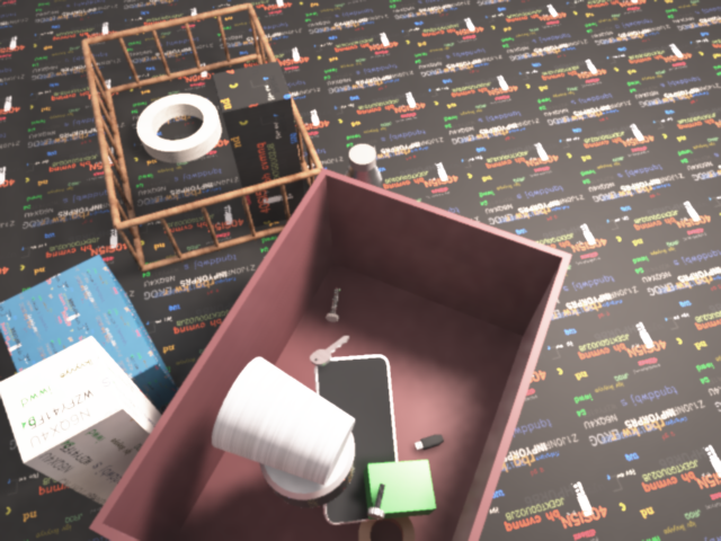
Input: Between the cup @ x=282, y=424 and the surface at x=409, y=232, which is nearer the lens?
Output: cup @ x=282, y=424
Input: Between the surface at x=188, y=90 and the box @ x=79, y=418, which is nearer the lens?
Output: box @ x=79, y=418
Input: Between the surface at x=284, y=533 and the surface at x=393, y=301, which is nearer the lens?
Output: surface at x=284, y=533
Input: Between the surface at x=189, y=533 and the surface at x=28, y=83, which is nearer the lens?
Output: surface at x=189, y=533
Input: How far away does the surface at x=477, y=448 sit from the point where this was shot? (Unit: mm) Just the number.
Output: 628
